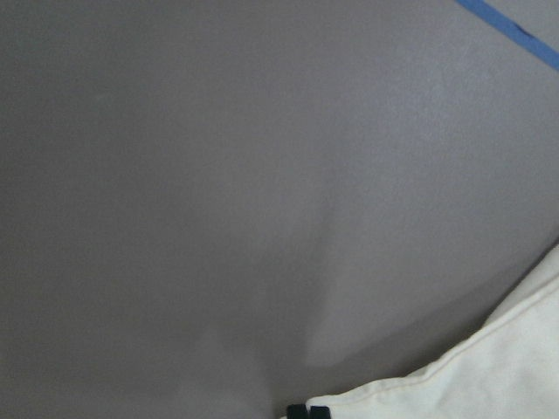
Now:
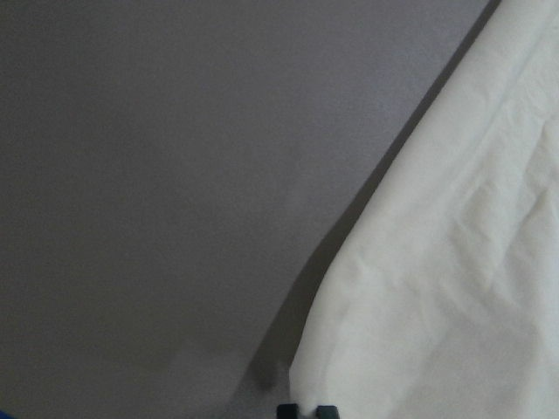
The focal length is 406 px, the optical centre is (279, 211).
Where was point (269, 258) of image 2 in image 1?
out of view
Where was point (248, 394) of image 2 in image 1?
out of view
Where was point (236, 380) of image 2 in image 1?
out of view
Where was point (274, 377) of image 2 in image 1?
out of view
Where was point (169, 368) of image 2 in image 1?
out of view
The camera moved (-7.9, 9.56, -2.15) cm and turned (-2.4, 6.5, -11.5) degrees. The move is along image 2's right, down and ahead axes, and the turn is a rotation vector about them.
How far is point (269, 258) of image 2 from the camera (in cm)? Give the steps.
Match in image 1: out of view, so can't triangulate
Depth by eye ~ 17.3 cm
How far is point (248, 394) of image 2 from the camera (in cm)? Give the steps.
Match in image 1: out of view, so can't triangulate
Depth by eye ~ 17.0 cm
